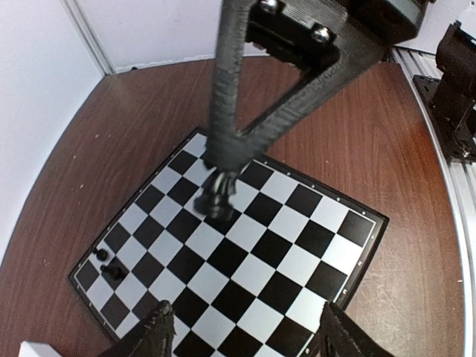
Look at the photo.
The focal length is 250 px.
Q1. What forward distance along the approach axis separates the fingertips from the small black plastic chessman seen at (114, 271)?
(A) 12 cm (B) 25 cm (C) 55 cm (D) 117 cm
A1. (A) 12 cm

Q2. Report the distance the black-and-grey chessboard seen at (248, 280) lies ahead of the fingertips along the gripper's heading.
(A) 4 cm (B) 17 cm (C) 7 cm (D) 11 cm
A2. (D) 11 cm

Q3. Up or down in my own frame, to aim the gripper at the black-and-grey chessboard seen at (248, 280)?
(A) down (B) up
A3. (A) down

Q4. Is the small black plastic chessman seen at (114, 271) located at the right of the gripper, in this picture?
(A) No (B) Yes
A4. (A) No

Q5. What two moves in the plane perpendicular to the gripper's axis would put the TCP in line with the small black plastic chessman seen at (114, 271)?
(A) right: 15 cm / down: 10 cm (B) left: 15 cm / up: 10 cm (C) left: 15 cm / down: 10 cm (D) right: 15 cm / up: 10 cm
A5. (C) left: 15 cm / down: 10 cm

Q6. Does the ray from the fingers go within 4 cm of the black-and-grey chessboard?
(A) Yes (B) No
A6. (B) No

